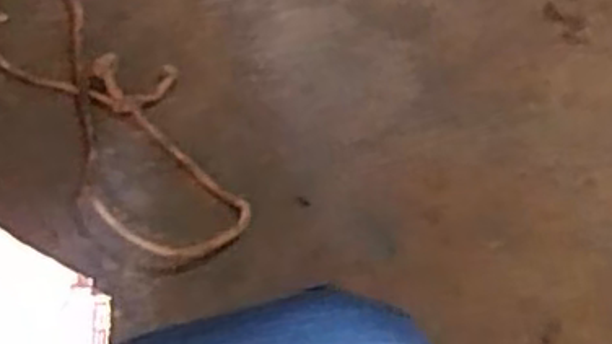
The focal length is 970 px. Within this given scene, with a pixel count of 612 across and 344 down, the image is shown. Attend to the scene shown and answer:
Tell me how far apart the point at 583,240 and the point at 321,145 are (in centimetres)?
34.2

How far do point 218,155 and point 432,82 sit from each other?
1.094 feet

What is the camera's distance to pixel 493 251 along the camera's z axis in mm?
1147

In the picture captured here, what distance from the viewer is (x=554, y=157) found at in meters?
1.279

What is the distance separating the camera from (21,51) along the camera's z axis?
1.248 metres

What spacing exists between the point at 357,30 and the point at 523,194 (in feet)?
1.148

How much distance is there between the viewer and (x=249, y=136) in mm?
1234

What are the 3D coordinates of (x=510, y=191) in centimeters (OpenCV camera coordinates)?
(25.7, 2.5, 122.4)

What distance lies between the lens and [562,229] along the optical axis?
3.923ft

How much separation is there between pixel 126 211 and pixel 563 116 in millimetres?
624

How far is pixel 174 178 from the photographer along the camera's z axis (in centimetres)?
114.2

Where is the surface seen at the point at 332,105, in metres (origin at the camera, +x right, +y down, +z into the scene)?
(0.035, -0.088, 1.278)

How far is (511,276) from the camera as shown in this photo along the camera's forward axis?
1125mm

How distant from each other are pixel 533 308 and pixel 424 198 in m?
0.189

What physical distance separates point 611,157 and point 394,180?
30.3 centimetres

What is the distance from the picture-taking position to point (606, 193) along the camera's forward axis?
124.4 centimetres

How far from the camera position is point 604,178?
4.126 ft

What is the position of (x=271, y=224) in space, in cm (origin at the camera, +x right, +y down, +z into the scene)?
(-4.2, 6.2, 114.8)
